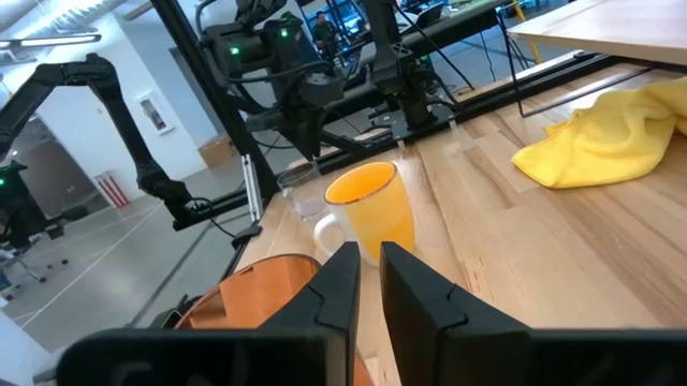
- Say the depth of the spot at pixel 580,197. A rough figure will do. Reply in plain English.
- Looking through the camera, the spot at pixel 580,197 is about 370 millimeters away.
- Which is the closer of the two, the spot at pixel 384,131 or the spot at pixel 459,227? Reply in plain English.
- Looking at the spot at pixel 384,131 and the spot at pixel 459,227, the camera sits closer to the spot at pixel 459,227.
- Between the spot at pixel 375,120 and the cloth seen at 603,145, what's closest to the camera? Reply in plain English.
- Between the spot at pixel 375,120 and the cloth seen at 603,145, the one that comes first in depth is the cloth seen at 603,145.
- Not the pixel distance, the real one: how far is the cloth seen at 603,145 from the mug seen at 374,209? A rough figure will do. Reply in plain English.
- Going straight from the cloth seen at 603,145 to the mug seen at 374,209 covers 285 millimeters.
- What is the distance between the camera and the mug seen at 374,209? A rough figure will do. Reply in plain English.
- The mug seen at 374,209 is at a depth of 355 millimeters.
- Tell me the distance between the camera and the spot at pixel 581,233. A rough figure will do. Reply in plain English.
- Along the camera's viewing axis, the spot at pixel 581,233 is 328 millimeters out.
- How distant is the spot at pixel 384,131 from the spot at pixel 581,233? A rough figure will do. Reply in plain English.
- Measured point to point, the spot at pixel 581,233 and the spot at pixel 384,131 are 540 millimeters apart.
